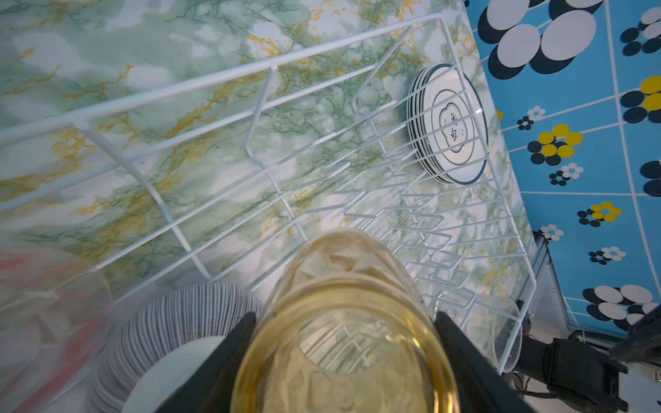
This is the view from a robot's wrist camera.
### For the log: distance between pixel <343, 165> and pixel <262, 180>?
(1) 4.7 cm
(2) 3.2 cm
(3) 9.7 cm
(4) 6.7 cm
(3)

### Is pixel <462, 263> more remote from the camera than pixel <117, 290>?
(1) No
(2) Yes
(2)

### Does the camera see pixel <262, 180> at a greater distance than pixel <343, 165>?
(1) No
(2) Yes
(1)

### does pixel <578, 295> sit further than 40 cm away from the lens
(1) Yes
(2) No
(1)

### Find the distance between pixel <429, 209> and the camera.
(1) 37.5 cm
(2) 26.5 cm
(1)

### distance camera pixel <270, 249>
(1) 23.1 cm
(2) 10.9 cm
(1)

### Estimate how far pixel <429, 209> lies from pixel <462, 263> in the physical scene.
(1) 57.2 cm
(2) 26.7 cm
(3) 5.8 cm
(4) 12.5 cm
(4)

